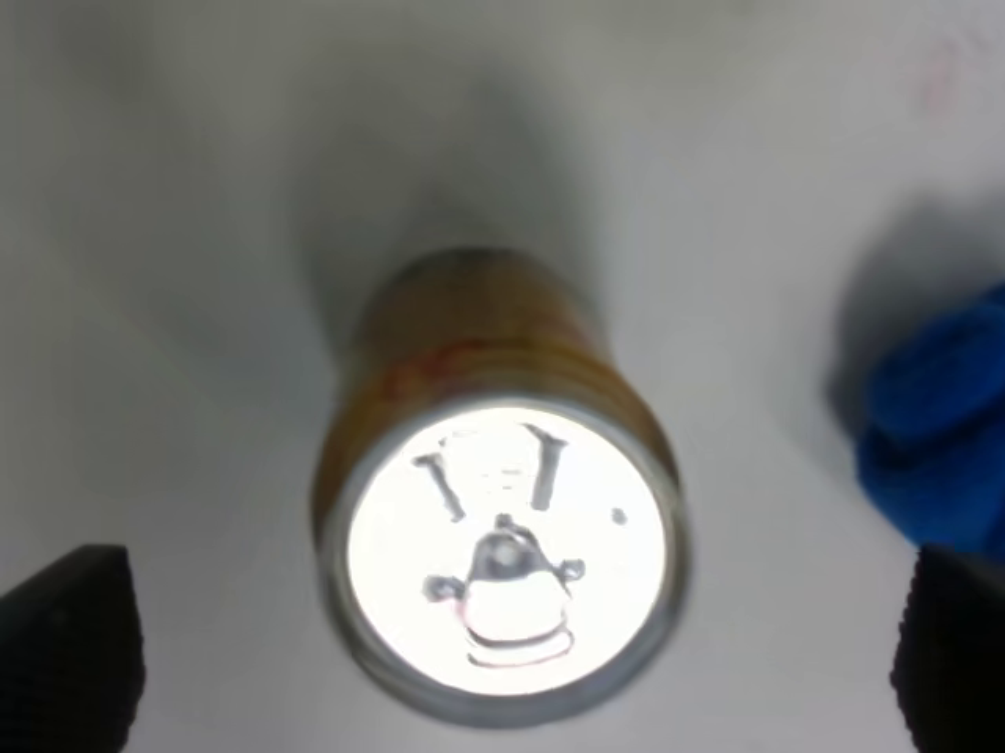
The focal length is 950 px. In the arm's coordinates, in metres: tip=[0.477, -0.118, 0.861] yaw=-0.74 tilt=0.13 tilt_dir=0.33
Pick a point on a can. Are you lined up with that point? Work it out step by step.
Can: at (497, 509)
Spot straight below the gripper: (503, 517)
Error right in the picture: about -0.001 m
Error up in the picture: about 0.001 m
Picture right, in the arm's axes = (cos(yaw), sin(yaw)) = (cos(-0.74), sin(-0.74)) = (0.738, -0.674)
Picture up, in the arm's axes = (-sin(yaw), cos(yaw)) = (0.674, 0.738)
Move = error right * picture right + error up * picture up = -0.001 * (0.738, -0.674) + 0.001 * (0.674, 0.738) = (0.000, 0.001) m
New position = tip + move = (0.477, -0.118) + (0.000, 0.001) = (0.477, -0.117) m
Length of the move = sqrt(0.000^2 + 0.001^2) = 0.001 m
Lined up (within 0.02 m)? 0.001 < 0.02, so yes
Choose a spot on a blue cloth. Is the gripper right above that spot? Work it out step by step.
Blue cloth: at (933, 440)
Spot straight below the gripper: (503, 517)
Error right in the picture: about 0.099 m
Error up in the picture: about -0.007 m, ignoring height (the point only appears above the landing spot because of the viewpoint)
Picture right, in the arm's axes = (cos(yaw), sin(yaw)) = (cos(-0.74), sin(-0.74)) = (0.738, -0.674)
Picture up, in the arm's axes = (-sin(yaw), cos(yaw)) = (0.674, 0.738)
Move = error right * picture right + error up * picture up = 0.099 * (0.738, -0.674) + (-0.007) * (0.674, 0.738) = (0.068, -0.072) m
New position = tip + move = (0.477, -0.118) + (0.068, -0.072) = (0.545, -0.190) m
Length of the move = sqrt(0.068^2 + (-0.072)^2) = 0.099 m
Lined up (within 0.02 m)? 0.099 >= 0.02, so no
